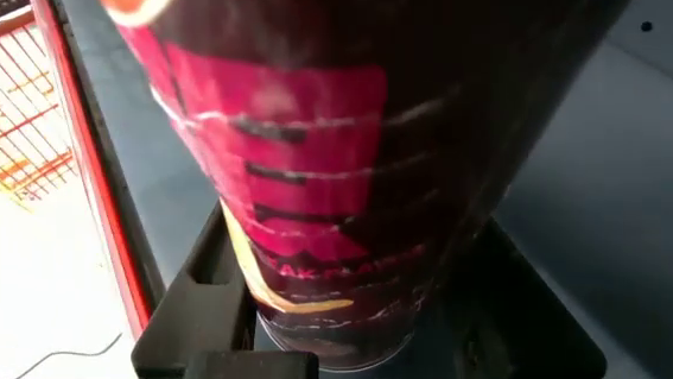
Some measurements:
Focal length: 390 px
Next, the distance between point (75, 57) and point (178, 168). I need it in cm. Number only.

10.9

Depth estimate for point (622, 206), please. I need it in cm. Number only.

17.5

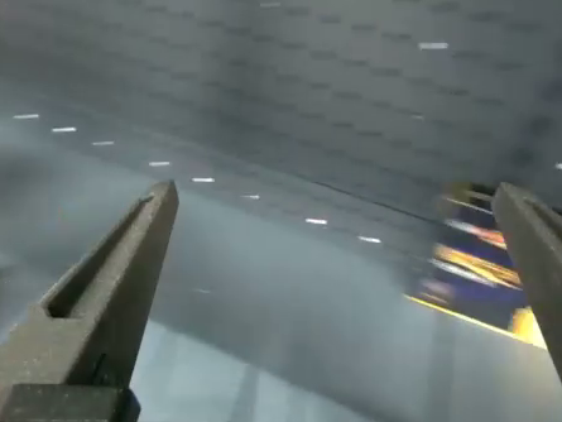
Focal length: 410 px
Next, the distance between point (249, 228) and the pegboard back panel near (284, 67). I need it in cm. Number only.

15.8

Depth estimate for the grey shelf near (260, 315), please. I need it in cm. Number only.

33.8

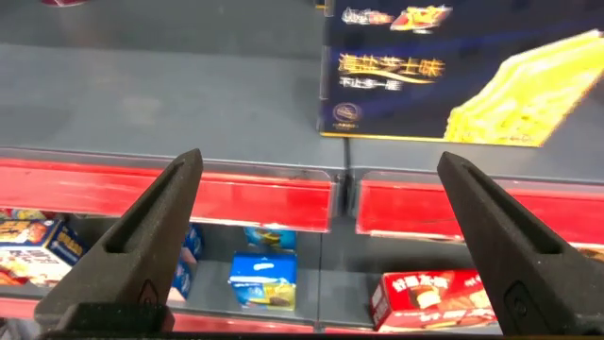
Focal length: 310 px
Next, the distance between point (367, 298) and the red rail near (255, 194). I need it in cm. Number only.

41.3

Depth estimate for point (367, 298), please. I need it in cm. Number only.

55.6

